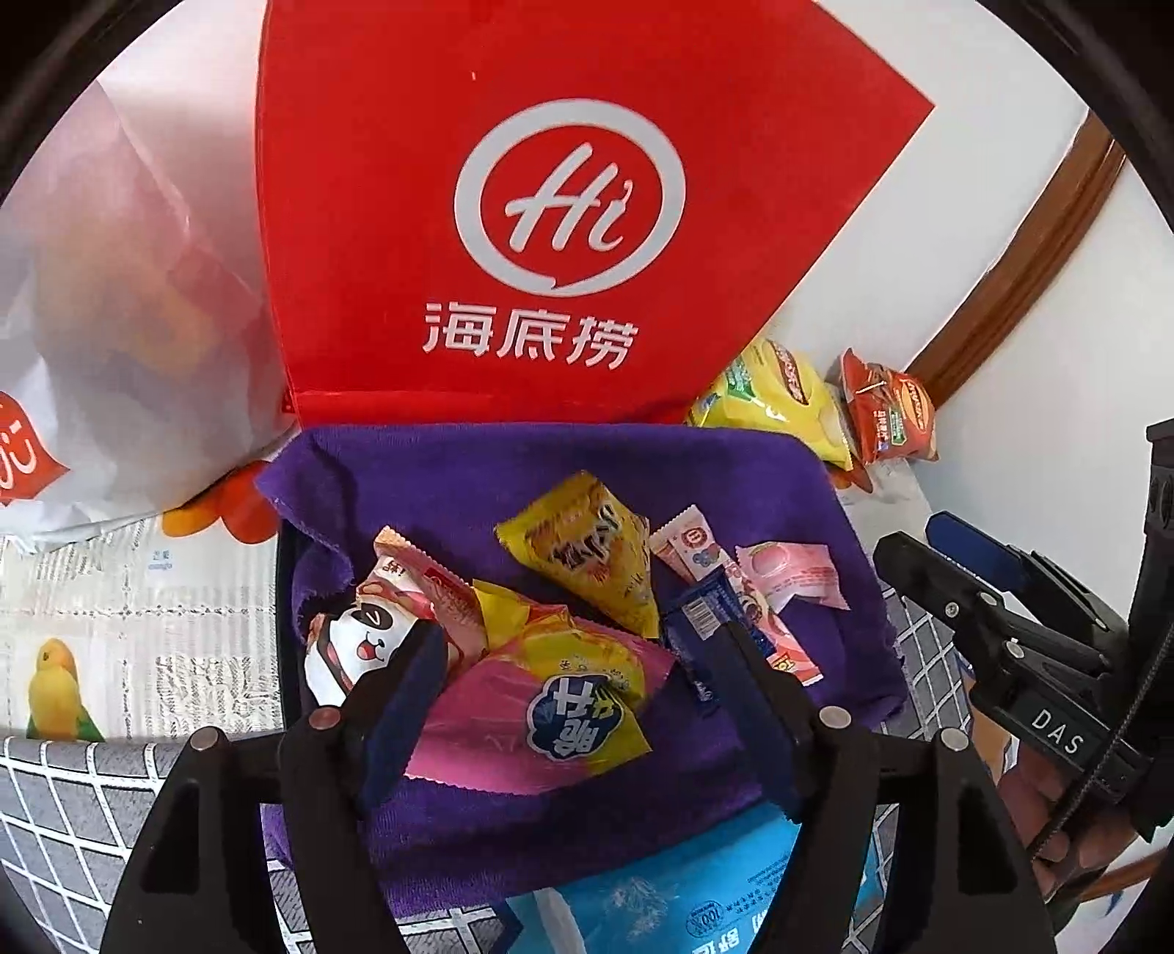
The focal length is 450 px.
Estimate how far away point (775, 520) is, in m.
0.290
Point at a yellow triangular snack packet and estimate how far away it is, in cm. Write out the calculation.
Position in the image: (588, 558)
Edges: (571, 592), (626, 506)
Span in the image = √((626 − 571)² + (592 − 506)²) = 102 px
True span ≈ 4.7 cm
Depth = focal length × true span / span in the image = 450 × 4.7 / 102 = 20.7 cm
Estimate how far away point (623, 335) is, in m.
0.195
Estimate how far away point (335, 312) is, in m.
0.148
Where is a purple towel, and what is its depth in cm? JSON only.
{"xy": [514, 470], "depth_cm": 24.0}
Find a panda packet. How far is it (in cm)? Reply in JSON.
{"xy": [353, 639], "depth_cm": 12.8}
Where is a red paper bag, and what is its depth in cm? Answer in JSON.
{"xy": [551, 221], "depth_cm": 13.8}
